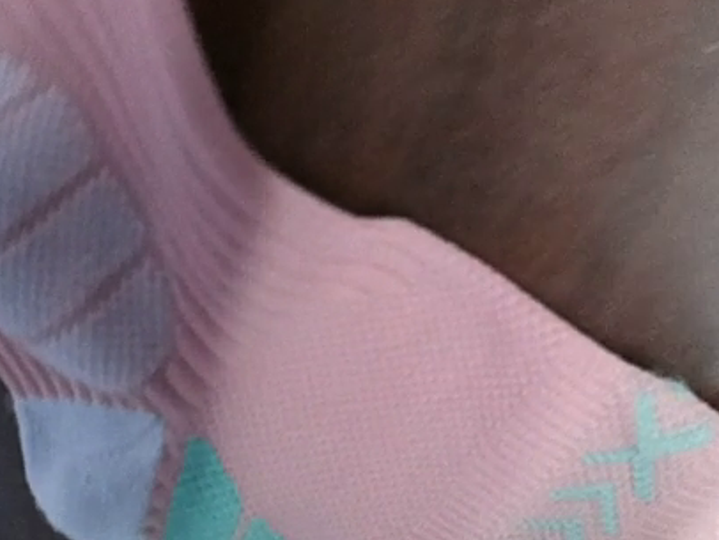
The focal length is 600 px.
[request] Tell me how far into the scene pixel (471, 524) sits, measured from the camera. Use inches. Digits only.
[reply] 3.5
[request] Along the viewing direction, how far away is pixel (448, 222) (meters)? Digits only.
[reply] 0.086
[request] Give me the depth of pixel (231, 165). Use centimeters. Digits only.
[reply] 8.4
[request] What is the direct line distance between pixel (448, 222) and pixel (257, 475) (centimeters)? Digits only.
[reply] 5.3
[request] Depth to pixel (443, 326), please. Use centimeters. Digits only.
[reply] 8.6
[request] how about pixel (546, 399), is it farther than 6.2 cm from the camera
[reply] Yes
